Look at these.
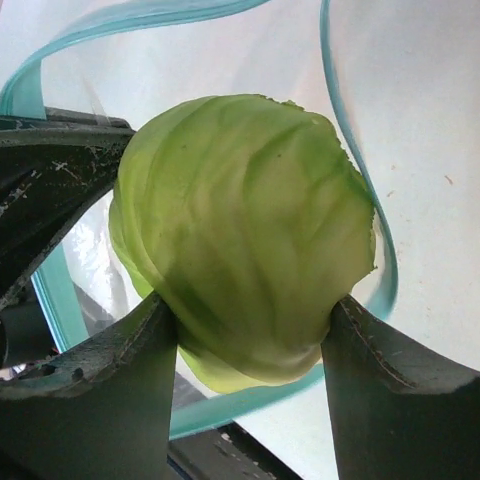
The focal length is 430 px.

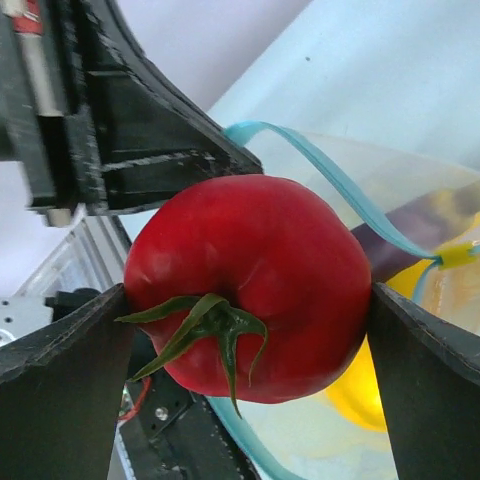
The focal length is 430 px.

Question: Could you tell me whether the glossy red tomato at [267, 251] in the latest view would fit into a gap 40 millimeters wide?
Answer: no

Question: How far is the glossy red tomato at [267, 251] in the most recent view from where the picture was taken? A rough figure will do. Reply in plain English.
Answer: It's 119 millimeters away.

